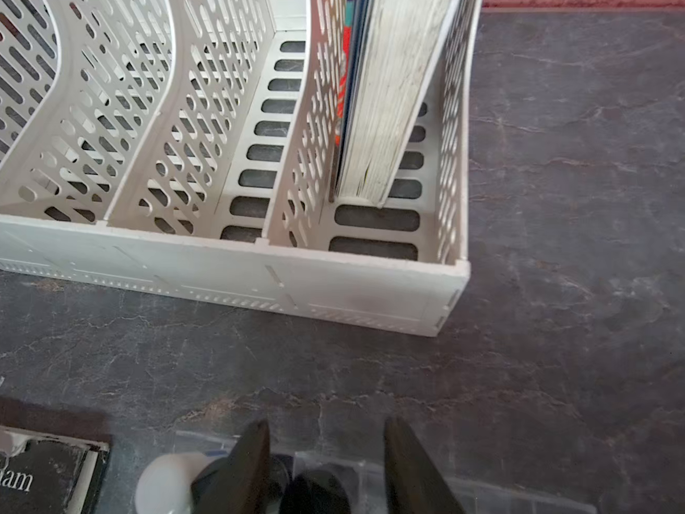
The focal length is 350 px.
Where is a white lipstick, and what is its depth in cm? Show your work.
Pixel: (164, 491)
Edge pixels: (147, 465), (191, 492)
Size in the image = √((191 - 147)² + (492 - 465)²) = 52 px
Actual size ≈ 1.7 cm
Depth = focal length × actual size / size in the image = 350 × 1.7 / 52 = 11.4 cm
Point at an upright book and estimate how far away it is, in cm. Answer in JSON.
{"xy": [395, 70], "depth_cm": 15.2}
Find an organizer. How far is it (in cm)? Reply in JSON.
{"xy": [532, 509], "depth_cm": 16.7}
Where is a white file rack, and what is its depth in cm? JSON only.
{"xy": [205, 271], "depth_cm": 17.8}
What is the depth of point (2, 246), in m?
0.214
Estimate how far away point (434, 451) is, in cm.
18.2
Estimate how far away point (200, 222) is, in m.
0.245
